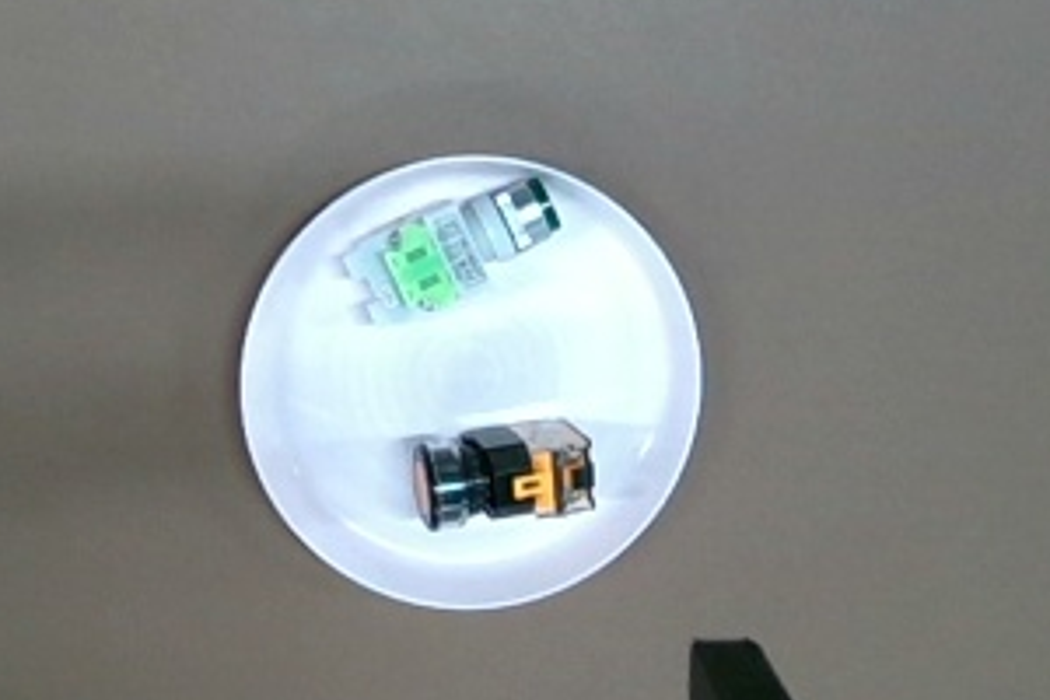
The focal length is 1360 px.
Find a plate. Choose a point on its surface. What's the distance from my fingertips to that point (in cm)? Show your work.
Where the fingertips would meet: at (289, 670), depth ≈ 16.4 cm
Plate: at (586, 330), depth ≈ 55.5 cm
Ahead = object depth - fingertip depth = 55.5 - 16.4 = 39.1 cm
Right of the fingertips ≈ 9.6 cm
Down from the fingertips ≈ 0.3 cm
Total distance = sqrt(ahead^2 + right^2 + down^2) = sqrt(39.1^2 + 9.6^2 + 0.3^2) = 40.3 cm
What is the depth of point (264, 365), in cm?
54.3
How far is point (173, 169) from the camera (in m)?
0.546
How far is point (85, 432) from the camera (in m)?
0.553
